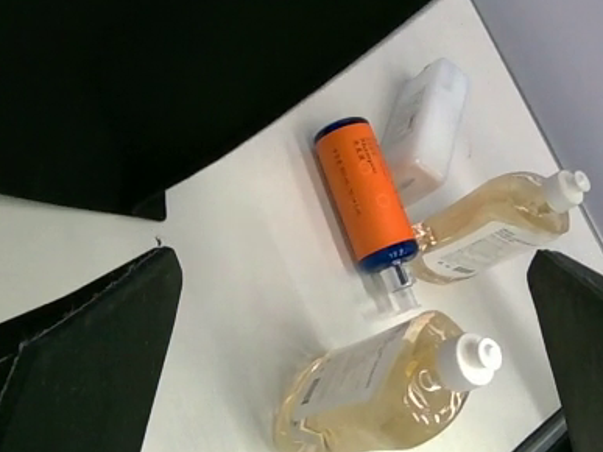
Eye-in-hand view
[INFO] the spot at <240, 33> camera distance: 12.0 inches.
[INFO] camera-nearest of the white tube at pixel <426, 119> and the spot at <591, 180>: The white tube at pixel <426, 119>.
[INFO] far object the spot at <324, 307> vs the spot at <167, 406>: The spot at <324, 307>.
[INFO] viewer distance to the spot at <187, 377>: 17.2 inches.
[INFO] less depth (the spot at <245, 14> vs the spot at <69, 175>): The spot at <245, 14>.
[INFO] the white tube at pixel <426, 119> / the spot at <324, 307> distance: 8.1 inches.
